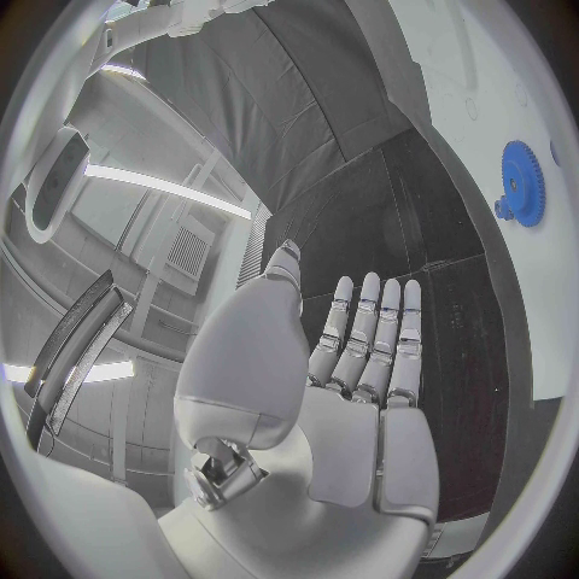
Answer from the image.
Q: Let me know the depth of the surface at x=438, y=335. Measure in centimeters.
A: approximately 44 cm
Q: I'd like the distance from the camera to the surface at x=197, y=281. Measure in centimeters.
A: approximately 168 cm
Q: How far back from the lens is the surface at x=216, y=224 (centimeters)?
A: approximately 216 cm
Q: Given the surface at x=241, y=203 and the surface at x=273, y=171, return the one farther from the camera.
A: the surface at x=241, y=203
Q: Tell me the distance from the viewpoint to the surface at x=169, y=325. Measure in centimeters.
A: approximately 154 cm
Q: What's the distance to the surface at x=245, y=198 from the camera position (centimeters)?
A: approximately 227 cm
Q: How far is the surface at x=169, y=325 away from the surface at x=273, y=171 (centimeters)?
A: approximately 165 cm
